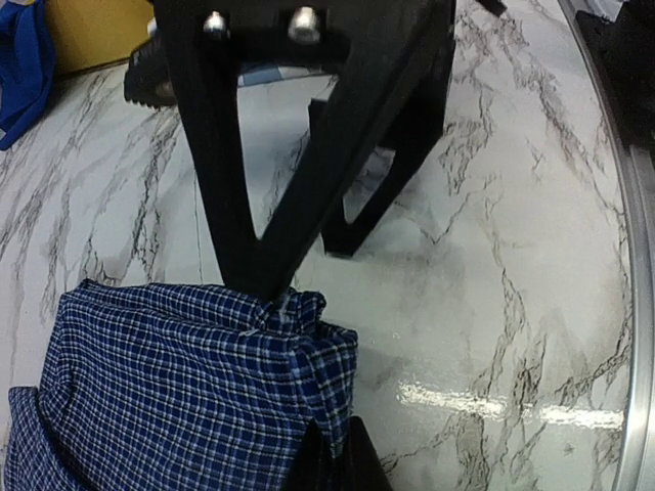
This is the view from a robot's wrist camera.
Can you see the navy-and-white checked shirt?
yes
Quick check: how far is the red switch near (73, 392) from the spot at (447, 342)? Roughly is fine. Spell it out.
not found
